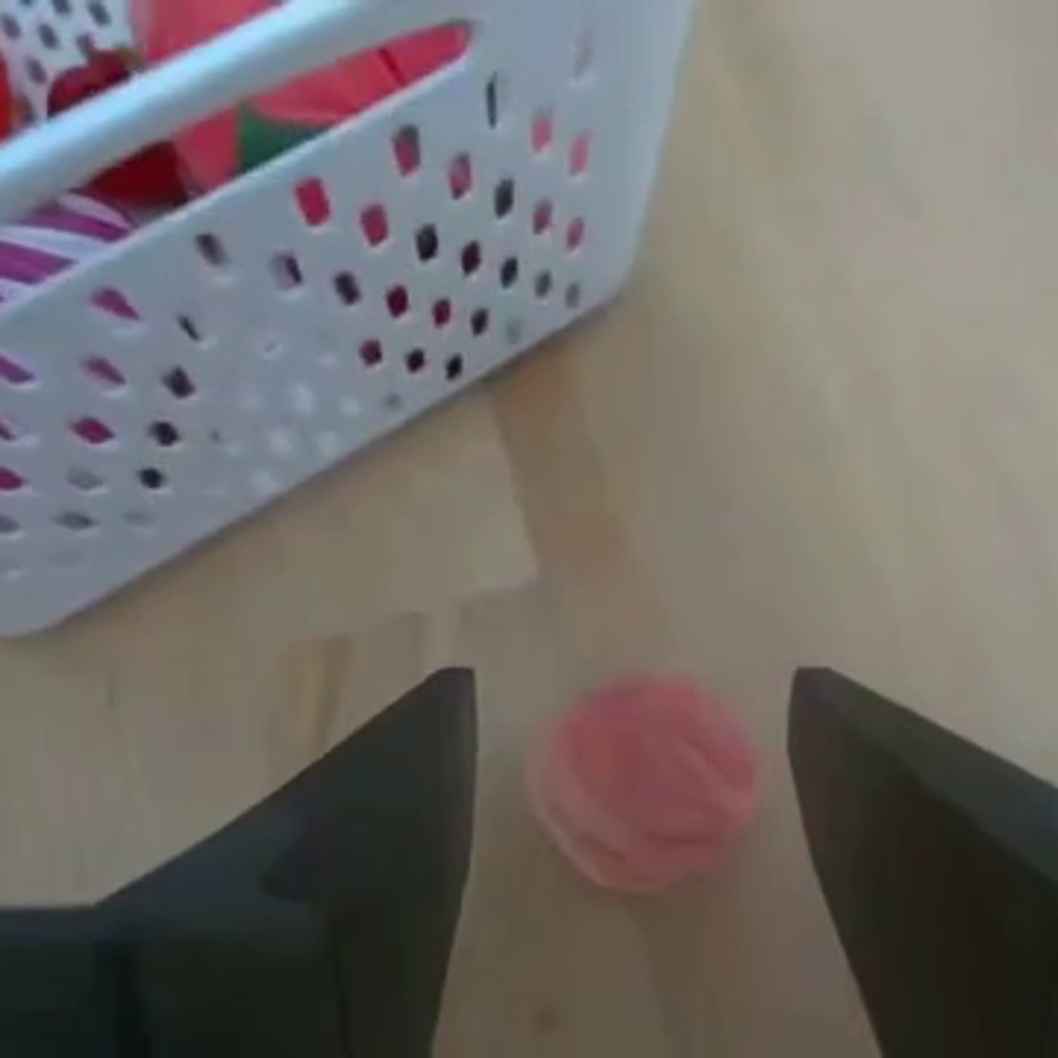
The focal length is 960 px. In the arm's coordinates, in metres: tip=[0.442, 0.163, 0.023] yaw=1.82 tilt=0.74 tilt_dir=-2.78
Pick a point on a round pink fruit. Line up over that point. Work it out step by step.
Round pink fruit: pixel (648, 780)
Where the gripper would land: (652, 741)
Gap right in the picture ≈ -0.001 m
Gap up in the picture ≈ -0.005 m
Picture right, in the arm's axes = (cos(yaw), sin(yaw)) = (cos(1.82), sin(1.82)) = (-0.247, 0.969)
Picture up, in the arm's axes = (-sin(yaw), cos(yaw)) = (-0.969, -0.247)
Move = gap right × picture right + gap up × picture up = -0.001 × (-0.247, 0.969) + (-0.005) × (-0.969, -0.247) = (0.005, 0.000) m
Goal = tip + move = (0.442, 0.163) + (0.005, 0.000) = (0.447, 0.163) m
Length of the move = √(0.005² + 0.000²) = 0.005 m
Lined up already (within 0.02 m)? 0.005 < 0.02, so yes
